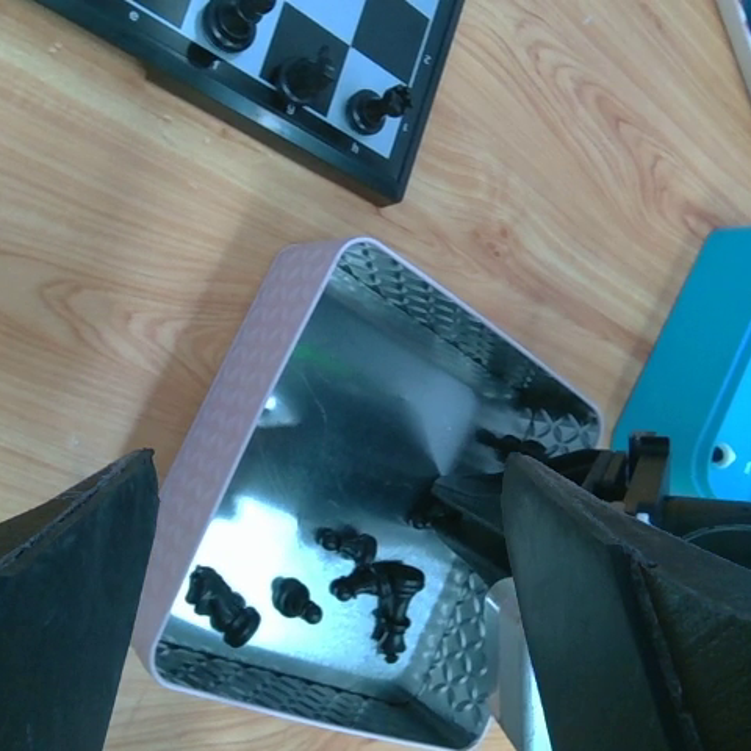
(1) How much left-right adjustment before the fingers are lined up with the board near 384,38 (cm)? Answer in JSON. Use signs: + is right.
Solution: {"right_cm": 2.1}
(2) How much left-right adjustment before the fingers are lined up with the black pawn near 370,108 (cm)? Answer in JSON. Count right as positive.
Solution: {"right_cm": 1.5}
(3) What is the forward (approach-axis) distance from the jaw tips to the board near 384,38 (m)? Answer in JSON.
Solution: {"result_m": 0.204}
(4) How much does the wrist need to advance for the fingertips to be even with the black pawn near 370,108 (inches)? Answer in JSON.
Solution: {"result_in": 6.6}
